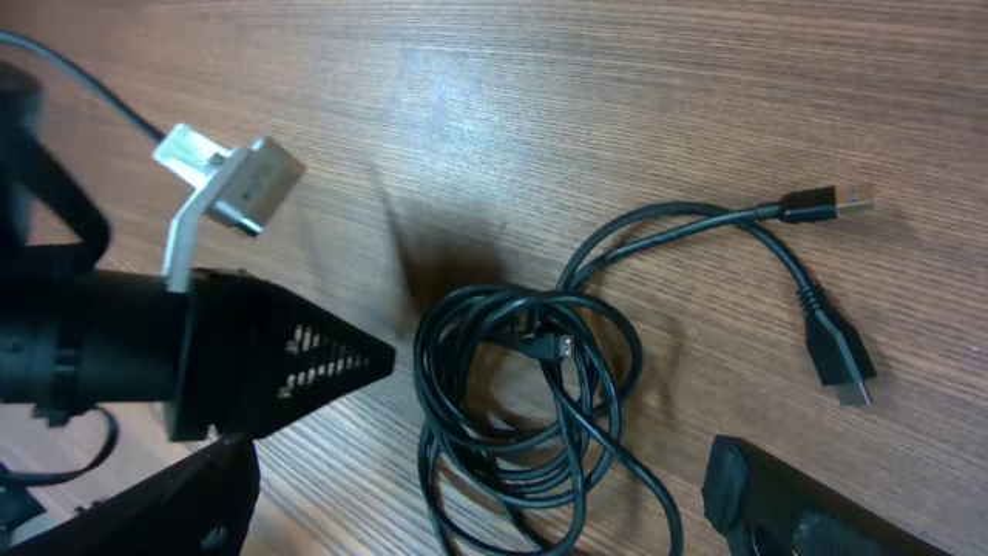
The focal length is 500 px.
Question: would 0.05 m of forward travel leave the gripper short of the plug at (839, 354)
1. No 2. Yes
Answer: 2

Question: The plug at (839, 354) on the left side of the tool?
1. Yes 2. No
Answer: 2

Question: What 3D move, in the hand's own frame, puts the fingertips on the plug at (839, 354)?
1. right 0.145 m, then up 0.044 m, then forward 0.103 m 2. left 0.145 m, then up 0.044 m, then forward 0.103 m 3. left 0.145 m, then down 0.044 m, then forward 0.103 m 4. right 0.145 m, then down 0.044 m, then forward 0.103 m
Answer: 4

